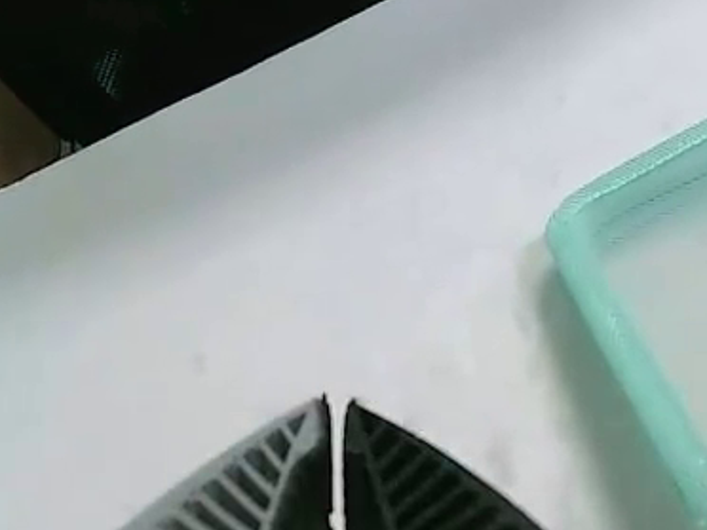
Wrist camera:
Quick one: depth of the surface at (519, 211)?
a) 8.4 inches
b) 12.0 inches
b
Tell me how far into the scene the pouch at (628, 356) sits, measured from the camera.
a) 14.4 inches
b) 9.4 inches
b
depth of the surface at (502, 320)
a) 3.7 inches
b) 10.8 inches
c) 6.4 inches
b
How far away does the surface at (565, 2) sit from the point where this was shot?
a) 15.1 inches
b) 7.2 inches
a
